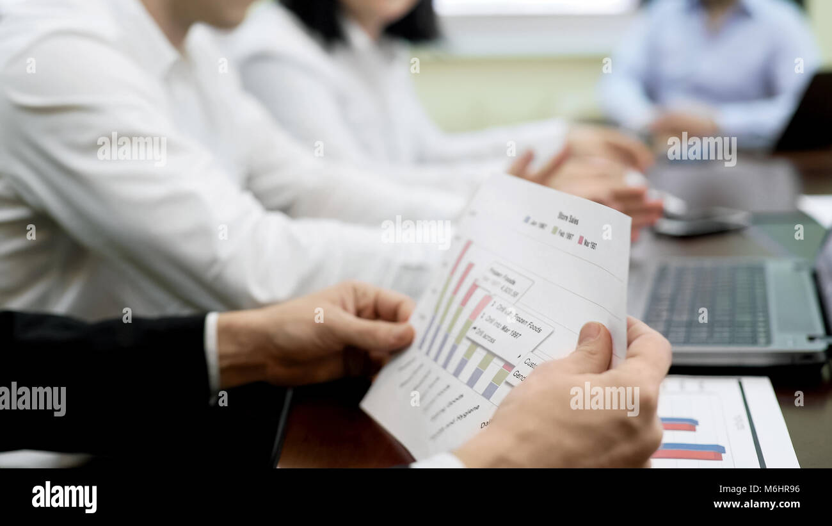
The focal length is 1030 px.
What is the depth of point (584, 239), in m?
0.66
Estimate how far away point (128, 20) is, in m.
1.02
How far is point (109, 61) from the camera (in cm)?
92.4
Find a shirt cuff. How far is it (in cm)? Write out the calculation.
Position in the image: (212, 353)
Endpoints: (210, 312), (212, 402)
Size in the image = sqrt((212 - 210)^2 + (402 - 312)^2) = 90 px
Actual size ≈ 7.5 cm
Depth = focal length * actual size / size in the image = 1030 * 7.5 / 90 = 85.8 cm
